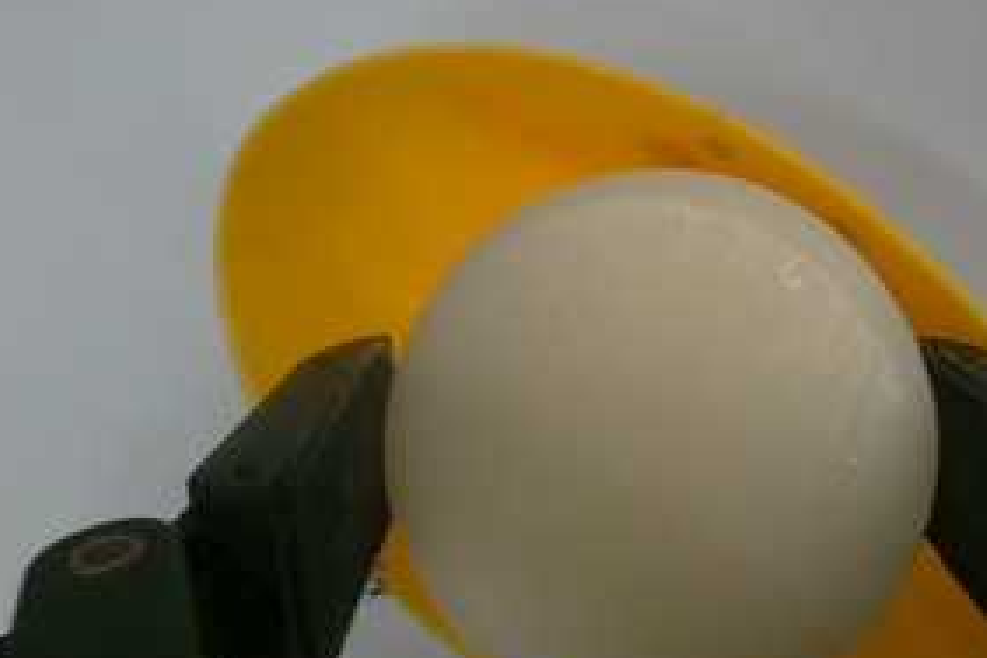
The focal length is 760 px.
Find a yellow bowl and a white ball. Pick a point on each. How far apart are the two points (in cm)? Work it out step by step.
Yellow bowl: at (428, 134), depth ≈ 11.5 cm
White ball: at (659, 428), depth ≈ 8.2 cm
Offset in the image plane ≈ 5.2 cm
Depth offset = 11.5 − 8.2 = 3.3 cm
Straight-line distance = √(offset in the image plane² + depth offset²) = √(5.2² + 3.3²) = 6.2 cm
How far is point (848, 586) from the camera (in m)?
0.084
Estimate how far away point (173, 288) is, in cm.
17.2
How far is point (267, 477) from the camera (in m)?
0.065
